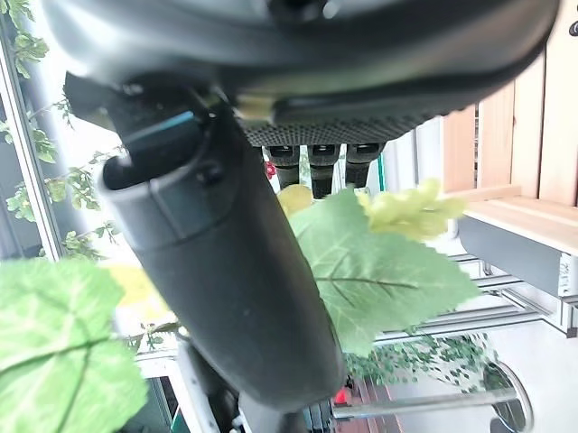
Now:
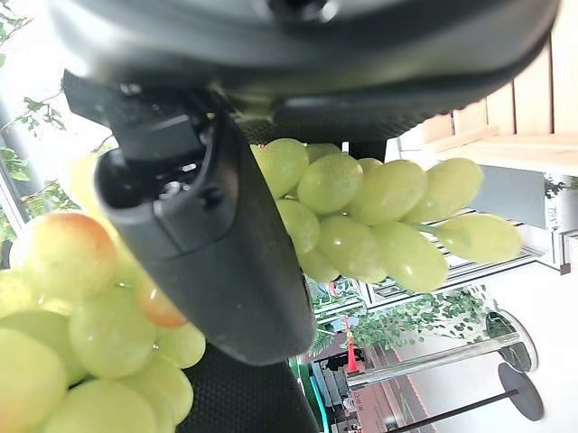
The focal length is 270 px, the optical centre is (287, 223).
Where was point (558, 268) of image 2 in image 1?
[565, 331]
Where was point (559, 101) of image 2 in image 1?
out of view
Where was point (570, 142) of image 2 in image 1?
out of view
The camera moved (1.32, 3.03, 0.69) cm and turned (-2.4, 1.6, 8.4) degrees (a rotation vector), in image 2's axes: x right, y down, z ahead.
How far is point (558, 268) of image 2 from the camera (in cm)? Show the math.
Match in image 1: (565, 331)
Lens distortion: too large to triangulate
Estimated depth ≈ 88.4 cm
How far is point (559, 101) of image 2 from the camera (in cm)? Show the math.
Match in image 1: out of view, so can't triangulate
Estimated depth ≈ 38.0 cm
